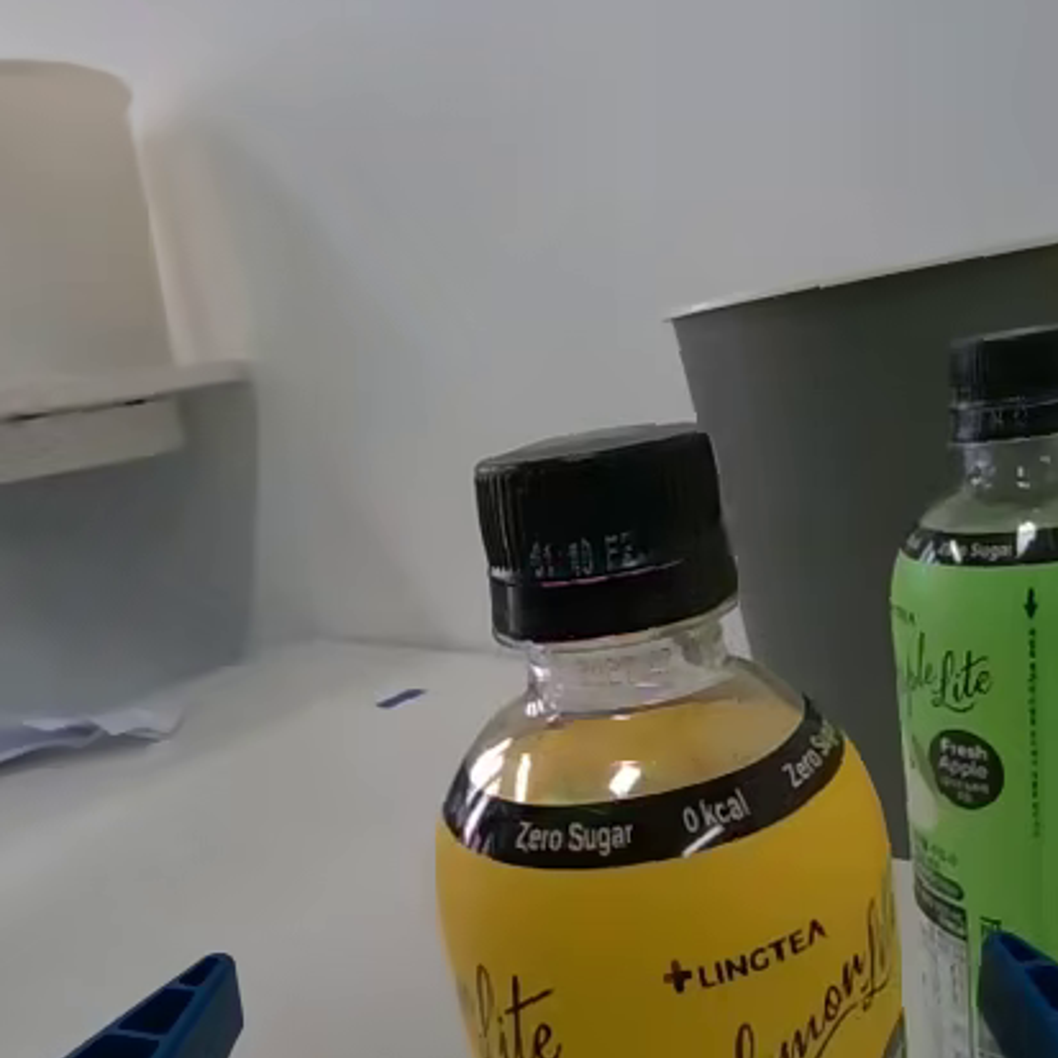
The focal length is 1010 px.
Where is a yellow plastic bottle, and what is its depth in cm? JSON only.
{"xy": [687, 1013], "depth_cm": 11.3}
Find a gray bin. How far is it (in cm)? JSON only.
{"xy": [846, 500], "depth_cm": 37.0}
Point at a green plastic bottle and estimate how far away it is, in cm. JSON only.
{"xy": [1041, 744], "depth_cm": 21.3}
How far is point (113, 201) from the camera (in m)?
0.834
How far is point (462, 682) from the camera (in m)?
0.748
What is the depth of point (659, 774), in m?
0.116
